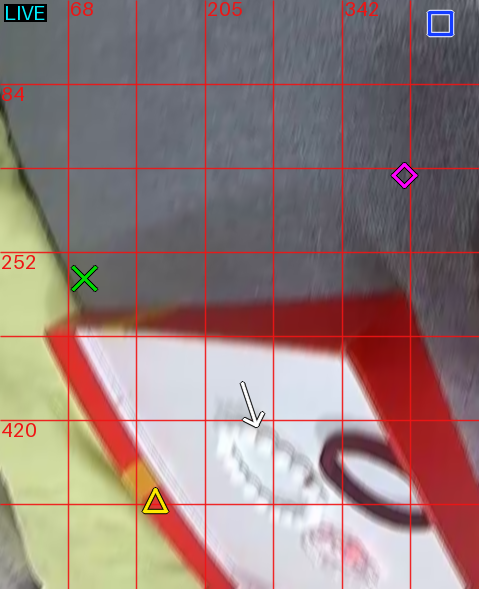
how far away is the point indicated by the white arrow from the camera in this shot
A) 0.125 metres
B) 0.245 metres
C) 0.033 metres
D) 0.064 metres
B

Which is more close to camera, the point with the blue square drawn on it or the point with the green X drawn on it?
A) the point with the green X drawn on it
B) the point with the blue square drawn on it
B

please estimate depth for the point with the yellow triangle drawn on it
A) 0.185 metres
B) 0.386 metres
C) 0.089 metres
B

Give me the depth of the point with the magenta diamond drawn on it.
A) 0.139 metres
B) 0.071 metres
A

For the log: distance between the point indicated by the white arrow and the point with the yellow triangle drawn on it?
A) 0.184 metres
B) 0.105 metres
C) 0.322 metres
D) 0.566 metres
A

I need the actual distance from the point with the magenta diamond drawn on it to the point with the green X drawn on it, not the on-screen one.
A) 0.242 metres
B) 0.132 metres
A

